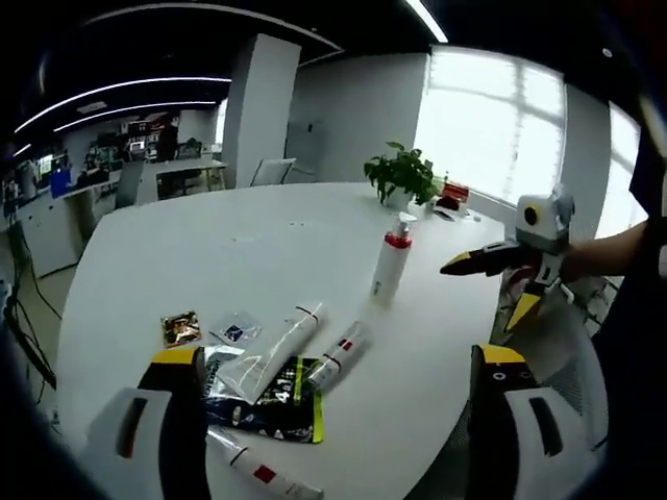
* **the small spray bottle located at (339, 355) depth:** 0.25m
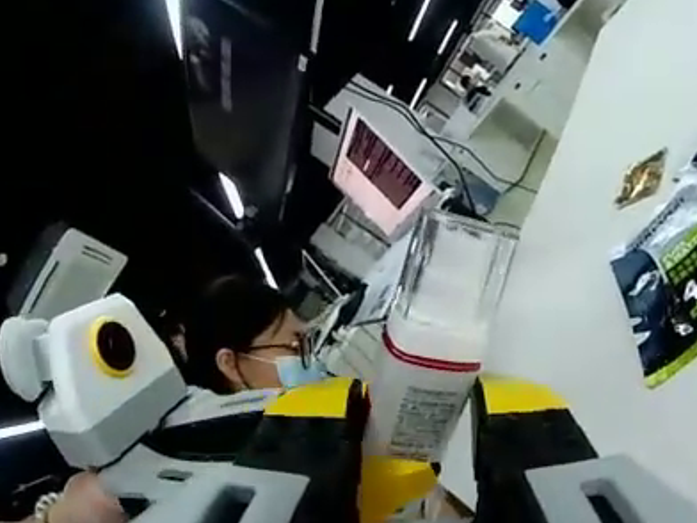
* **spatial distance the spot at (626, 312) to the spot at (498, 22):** 6.18m
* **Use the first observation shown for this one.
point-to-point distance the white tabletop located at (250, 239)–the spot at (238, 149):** 2.44m
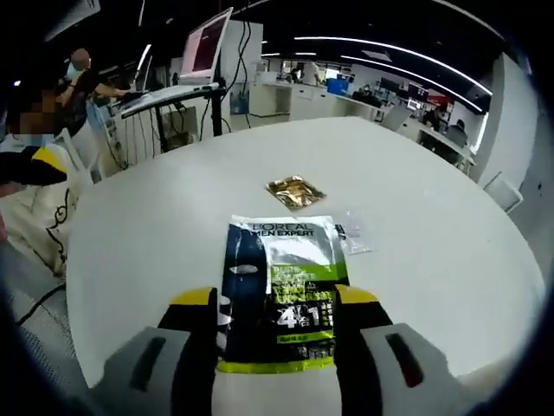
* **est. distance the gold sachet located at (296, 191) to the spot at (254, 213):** 0.07m
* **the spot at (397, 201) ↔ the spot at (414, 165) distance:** 0.27m
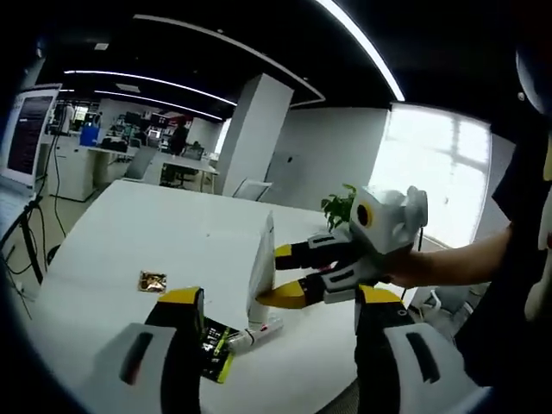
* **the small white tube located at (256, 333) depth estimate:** 0.26m
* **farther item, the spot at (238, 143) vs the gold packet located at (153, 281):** the spot at (238, 143)
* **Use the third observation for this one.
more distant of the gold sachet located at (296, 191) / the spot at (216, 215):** the gold sachet located at (296, 191)
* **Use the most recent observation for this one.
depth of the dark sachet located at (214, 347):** 0.22m
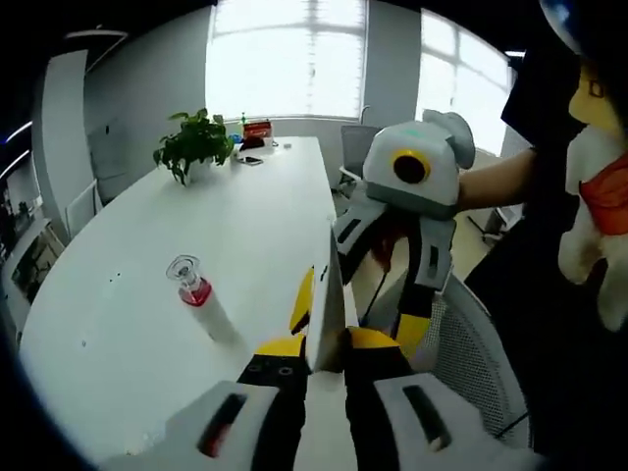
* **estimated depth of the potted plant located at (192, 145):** 0.68m
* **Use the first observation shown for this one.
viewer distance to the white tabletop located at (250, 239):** 0.56m
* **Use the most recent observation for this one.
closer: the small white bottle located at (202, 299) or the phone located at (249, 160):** the small white bottle
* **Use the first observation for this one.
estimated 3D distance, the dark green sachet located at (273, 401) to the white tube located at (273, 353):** 0.06m
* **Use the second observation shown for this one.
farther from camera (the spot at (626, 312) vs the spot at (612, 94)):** the spot at (612, 94)
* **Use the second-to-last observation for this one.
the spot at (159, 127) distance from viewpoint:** 3.89m
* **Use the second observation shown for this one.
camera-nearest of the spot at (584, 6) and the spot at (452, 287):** the spot at (452, 287)
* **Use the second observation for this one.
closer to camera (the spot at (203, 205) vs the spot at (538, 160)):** the spot at (203, 205)
